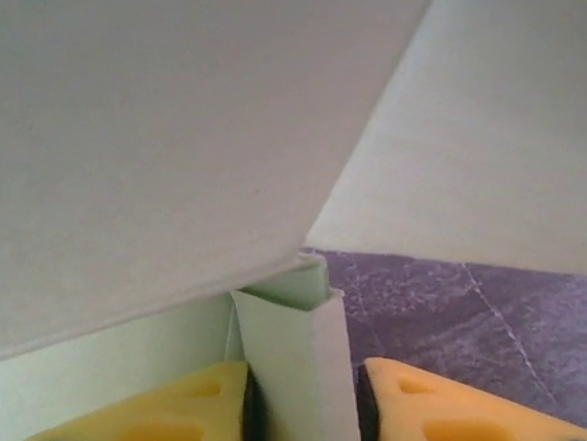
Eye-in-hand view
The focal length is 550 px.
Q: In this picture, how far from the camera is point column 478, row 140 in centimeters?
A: Approx. 6.3 centimetres.
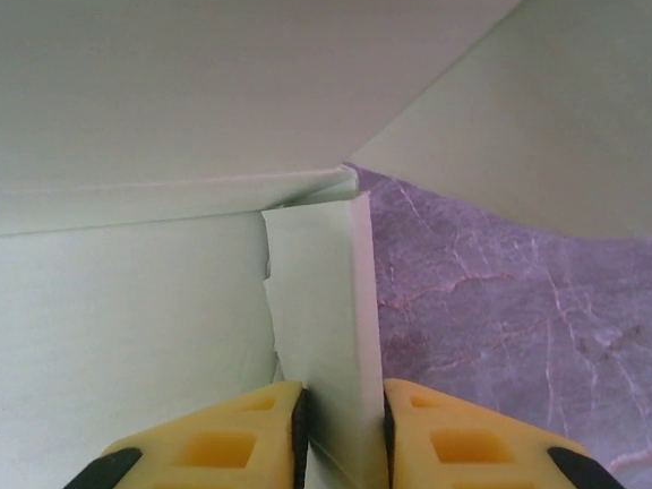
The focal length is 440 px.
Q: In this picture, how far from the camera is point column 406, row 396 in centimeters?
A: Approx. 8.0 centimetres.
